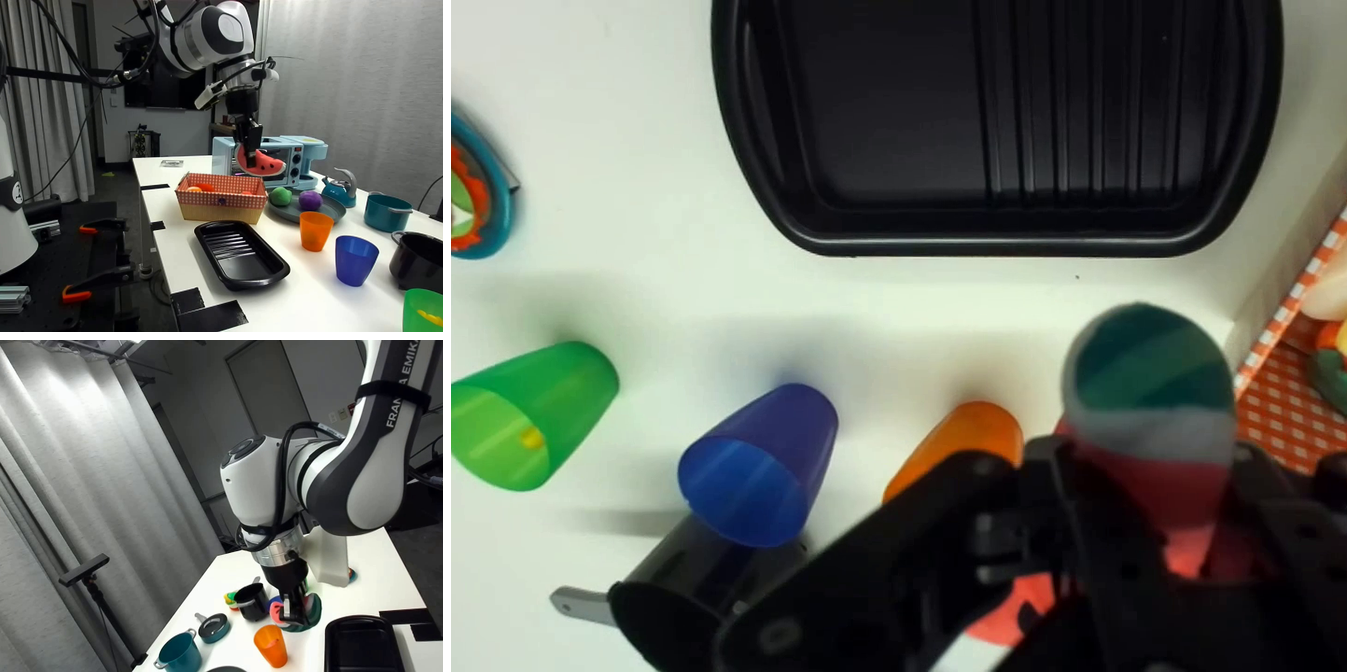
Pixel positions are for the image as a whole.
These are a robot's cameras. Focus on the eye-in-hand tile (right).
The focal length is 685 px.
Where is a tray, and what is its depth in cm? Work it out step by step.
Location: (894, 113)
Edges: (725, 128), (1273, 128)
Apparent span = 1273 - 725 = 548 px
Physical span ≈ 25.6 cm
Distance = focal length · physical span / apparent span = 685 · 25.6 / 548 = 32.0 cm
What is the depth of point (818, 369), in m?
0.437
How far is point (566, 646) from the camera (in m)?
0.655
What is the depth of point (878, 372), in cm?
42.9
